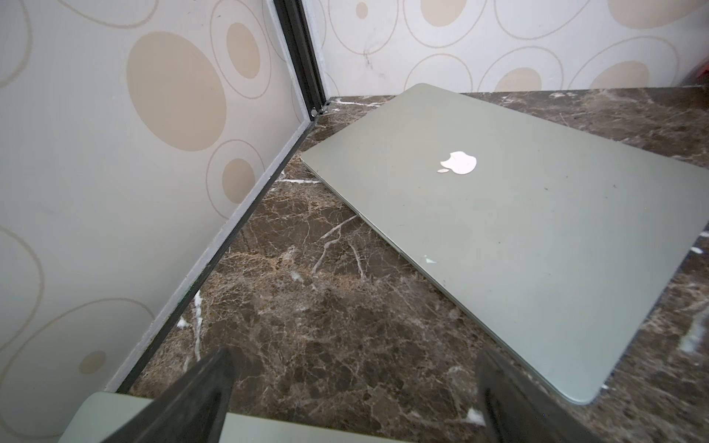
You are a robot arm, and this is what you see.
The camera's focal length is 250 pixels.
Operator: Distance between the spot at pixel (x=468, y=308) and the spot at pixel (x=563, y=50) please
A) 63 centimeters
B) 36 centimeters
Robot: B
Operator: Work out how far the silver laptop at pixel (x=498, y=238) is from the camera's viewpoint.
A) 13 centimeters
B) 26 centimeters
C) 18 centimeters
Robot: C
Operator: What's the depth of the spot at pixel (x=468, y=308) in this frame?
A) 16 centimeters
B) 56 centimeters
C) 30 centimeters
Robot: A
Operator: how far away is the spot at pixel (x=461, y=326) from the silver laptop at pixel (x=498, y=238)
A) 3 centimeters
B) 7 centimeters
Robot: B
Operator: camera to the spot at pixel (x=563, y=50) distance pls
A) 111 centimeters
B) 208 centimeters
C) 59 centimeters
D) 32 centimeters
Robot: D
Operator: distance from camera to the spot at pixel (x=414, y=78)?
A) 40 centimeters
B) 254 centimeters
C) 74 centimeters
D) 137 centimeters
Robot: A
